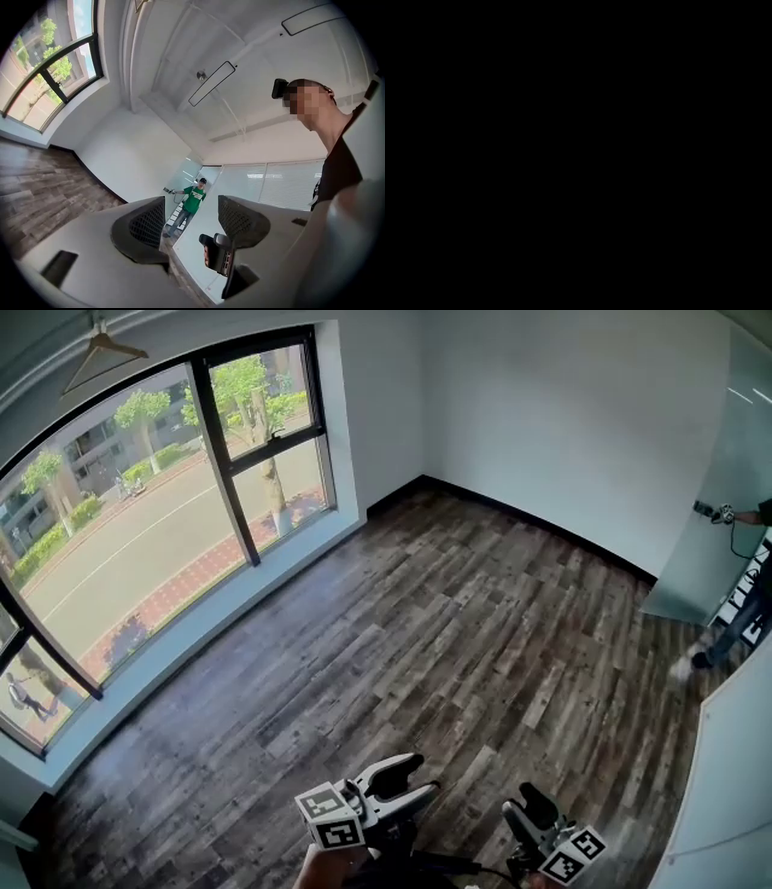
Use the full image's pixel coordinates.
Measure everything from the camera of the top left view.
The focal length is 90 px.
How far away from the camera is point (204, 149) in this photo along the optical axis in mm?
3125

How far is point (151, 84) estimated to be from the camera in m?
2.135

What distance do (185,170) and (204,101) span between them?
6.509ft

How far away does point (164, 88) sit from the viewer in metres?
2.337

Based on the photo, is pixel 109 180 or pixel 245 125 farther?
pixel 245 125

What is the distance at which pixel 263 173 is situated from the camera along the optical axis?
52.00 inches

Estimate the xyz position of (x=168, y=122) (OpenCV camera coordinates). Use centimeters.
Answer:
(-67.6, -90.9, 256.9)

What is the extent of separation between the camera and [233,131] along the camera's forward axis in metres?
2.452

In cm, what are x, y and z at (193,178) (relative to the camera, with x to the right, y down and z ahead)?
(3.4, 77.0, 271.6)

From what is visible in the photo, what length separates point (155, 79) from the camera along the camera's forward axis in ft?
6.617

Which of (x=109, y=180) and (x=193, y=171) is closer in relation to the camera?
(x=109, y=180)

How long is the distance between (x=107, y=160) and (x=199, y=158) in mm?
2534

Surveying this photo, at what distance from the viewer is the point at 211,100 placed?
2.057 meters

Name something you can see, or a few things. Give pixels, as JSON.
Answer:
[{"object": "green shirt", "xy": [194, 198]}]

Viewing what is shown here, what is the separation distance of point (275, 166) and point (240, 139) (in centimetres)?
128.4

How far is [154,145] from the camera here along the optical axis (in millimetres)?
2270

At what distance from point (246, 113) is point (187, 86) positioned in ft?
5.179

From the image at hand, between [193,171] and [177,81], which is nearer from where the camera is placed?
[177,81]
